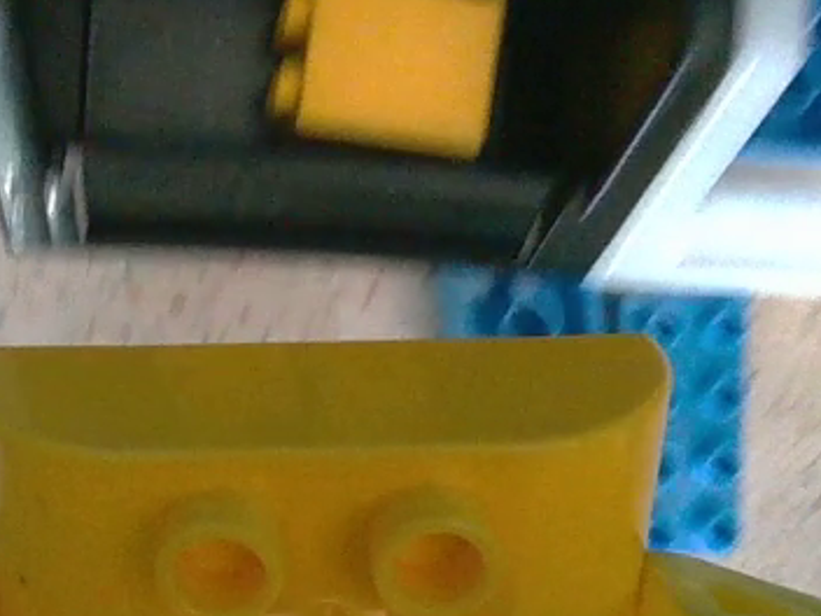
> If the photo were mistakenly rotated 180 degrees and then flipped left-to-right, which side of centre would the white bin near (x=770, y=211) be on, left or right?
right
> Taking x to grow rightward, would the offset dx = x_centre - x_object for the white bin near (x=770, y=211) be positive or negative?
negative
